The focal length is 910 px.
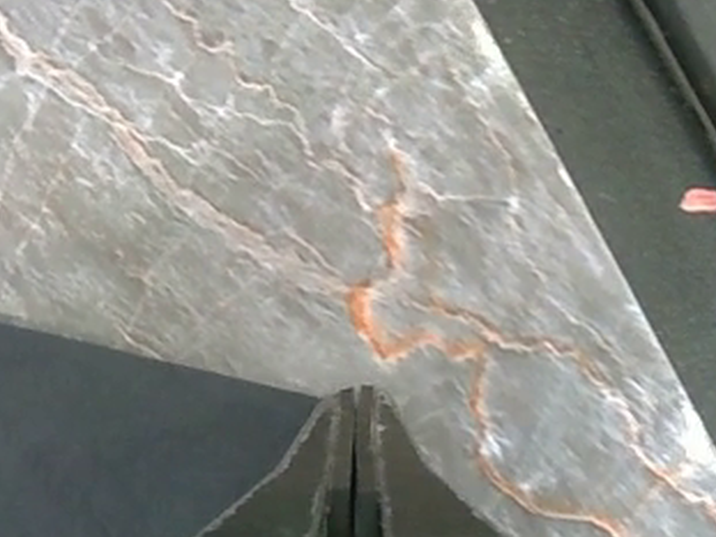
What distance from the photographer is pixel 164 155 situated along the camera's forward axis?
0.159 m

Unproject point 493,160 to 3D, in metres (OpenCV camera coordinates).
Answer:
(0.022, -0.017, 0.144)

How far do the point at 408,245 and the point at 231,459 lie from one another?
49 millimetres

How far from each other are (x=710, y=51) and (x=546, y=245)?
37 mm

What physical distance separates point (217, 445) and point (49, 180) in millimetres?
57

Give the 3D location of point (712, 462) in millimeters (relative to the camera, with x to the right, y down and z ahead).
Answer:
(56, 30, 140)

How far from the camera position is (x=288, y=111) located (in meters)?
0.152

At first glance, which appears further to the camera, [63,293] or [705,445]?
[63,293]

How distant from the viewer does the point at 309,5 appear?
0.150m

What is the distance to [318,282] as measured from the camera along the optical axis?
0.504ft

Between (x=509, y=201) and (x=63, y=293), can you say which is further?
(x=63, y=293)

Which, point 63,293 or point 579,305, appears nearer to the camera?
point 579,305

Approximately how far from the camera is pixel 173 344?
16.1 cm

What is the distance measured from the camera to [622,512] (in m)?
0.144

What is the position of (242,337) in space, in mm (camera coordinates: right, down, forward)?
(-20, 12, 158)

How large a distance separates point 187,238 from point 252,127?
23mm

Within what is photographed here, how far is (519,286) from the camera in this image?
0.476 ft

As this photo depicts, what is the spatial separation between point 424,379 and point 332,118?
0.150ft

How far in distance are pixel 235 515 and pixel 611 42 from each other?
0.091 meters

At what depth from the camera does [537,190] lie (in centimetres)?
14.3

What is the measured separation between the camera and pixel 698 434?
0.459 ft
